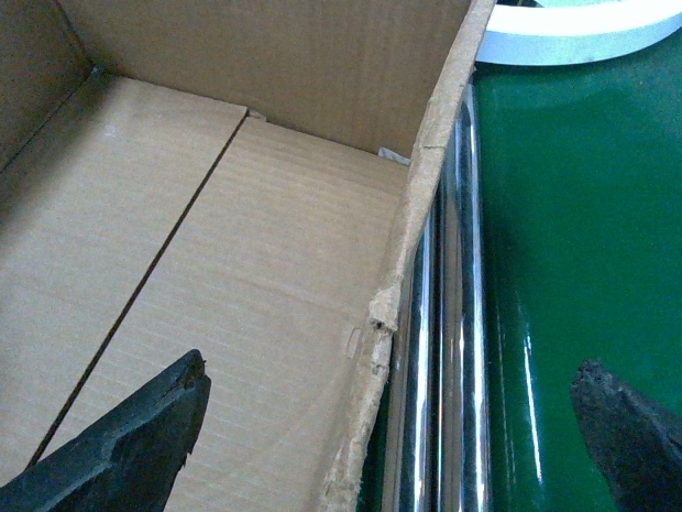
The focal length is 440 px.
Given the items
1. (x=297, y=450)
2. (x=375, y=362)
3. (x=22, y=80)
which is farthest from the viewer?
(x=22, y=80)

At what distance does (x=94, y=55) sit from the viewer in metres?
0.359

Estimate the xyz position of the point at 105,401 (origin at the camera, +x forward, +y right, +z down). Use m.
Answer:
(0.241, -0.129, 0.080)

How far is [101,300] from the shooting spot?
27.2cm

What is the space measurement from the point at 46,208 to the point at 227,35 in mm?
169

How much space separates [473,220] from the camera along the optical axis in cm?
29.1

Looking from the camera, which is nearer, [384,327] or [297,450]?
[384,327]

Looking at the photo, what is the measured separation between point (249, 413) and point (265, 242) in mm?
111

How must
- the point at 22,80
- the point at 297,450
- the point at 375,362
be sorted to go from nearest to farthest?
the point at 375,362 → the point at 297,450 → the point at 22,80

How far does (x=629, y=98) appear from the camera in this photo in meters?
0.390

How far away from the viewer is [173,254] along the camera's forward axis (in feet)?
0.950

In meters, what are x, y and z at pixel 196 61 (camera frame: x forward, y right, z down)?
(0.326, -0.105, -0.142)

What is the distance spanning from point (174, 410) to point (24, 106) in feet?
1.107

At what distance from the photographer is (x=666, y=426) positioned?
0.074 metres

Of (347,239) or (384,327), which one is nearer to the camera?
(384,327)

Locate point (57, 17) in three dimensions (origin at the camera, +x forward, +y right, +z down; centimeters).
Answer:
(32.7, -20.5, -17.3)

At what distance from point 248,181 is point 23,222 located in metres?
0.150

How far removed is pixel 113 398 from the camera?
242 millimetres

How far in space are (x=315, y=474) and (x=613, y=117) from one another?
1.241ft

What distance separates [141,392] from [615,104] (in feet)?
1.461

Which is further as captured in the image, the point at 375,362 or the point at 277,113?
the point at 277,113

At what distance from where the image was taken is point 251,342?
10.29 inches

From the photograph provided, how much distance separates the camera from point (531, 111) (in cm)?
37.2
